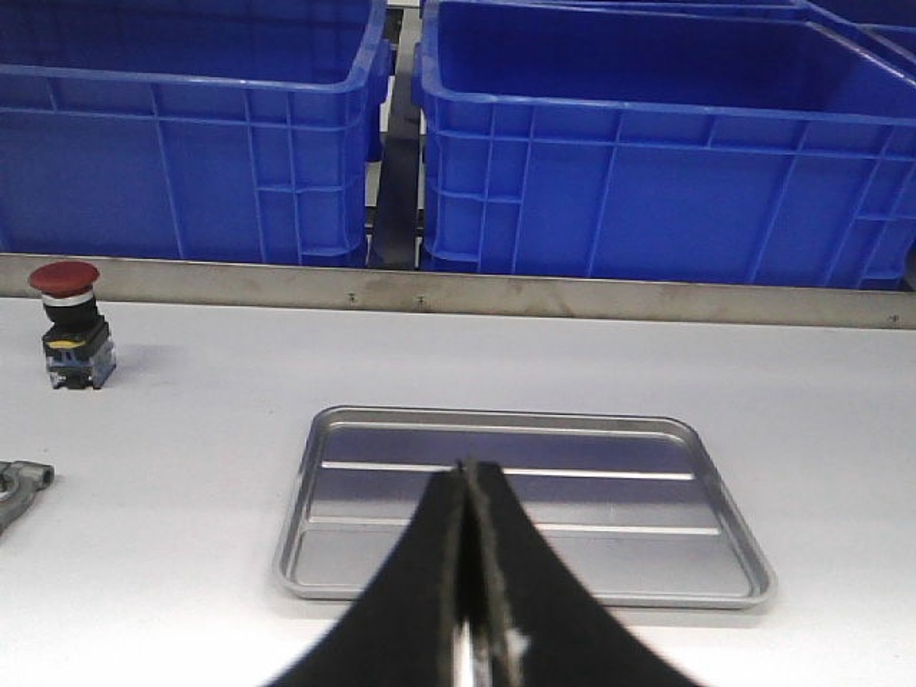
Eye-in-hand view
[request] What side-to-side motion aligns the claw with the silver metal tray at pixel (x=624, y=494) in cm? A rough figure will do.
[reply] It comes to 9 centimeters to the right.
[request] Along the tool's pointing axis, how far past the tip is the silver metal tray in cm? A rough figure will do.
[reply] 24 centimeters.
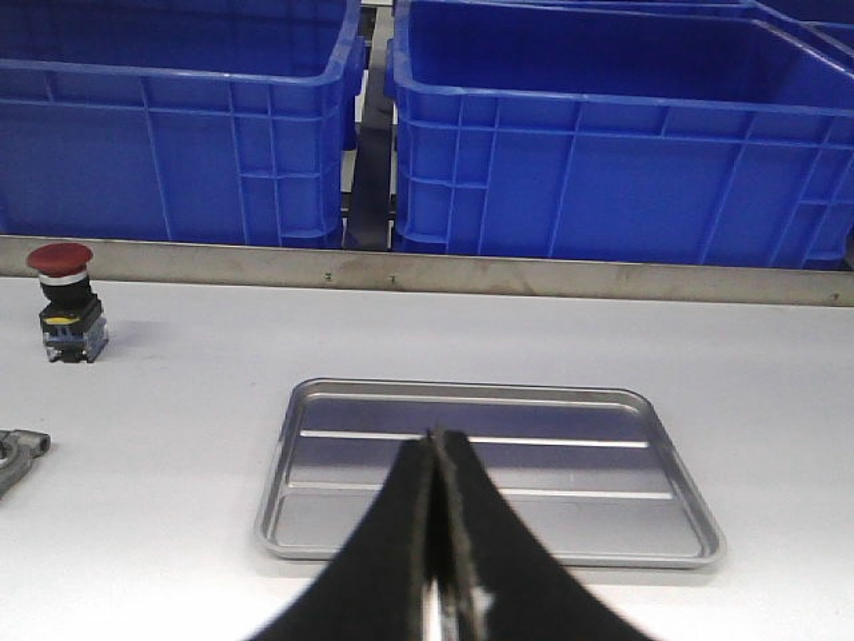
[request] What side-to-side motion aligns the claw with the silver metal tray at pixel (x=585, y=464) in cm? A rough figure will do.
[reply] It comes to 9 centimeters to the right.
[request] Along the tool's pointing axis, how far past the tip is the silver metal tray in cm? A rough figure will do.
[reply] 24 centimeters.
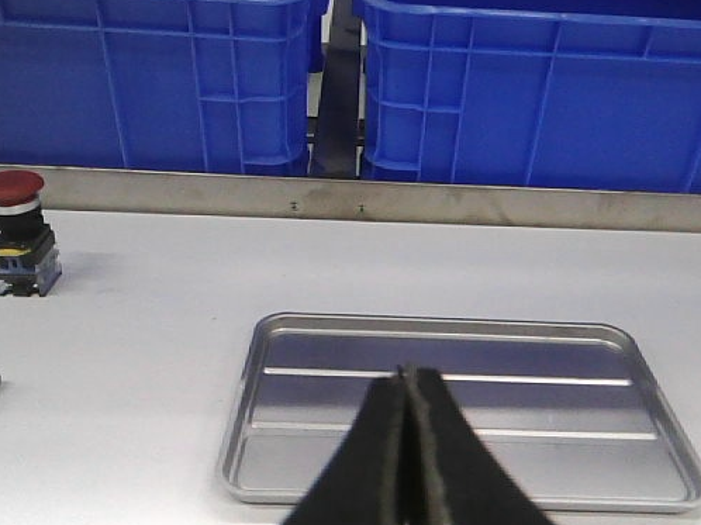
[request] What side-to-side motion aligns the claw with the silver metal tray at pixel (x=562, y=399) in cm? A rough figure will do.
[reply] It comes to 9 centimeters to the right.
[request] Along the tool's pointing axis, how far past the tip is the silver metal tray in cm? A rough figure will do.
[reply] 24 centimeters.
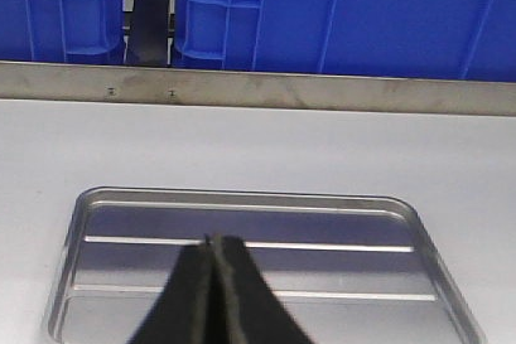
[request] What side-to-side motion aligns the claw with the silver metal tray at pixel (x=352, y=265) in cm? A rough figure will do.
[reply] It comes to 9 centimeters to the right.
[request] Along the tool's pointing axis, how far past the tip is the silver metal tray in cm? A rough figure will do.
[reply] 24 centimeters.
